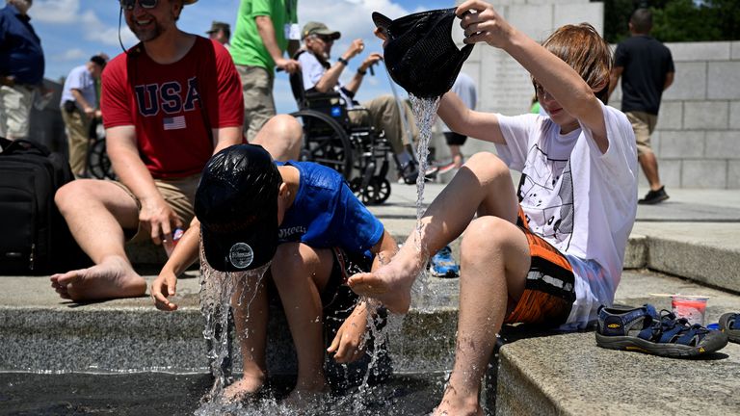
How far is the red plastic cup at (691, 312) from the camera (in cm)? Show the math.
Endpoints: (671, 309), (706, 309)
Real span: about 11.3 cm
Span in pixels = 706 - 671 = 35 px
Focal length: about 780 px
Distance = focal length * real span / span in pixels = 780 * 11.3 / 35 = 251.8 cm
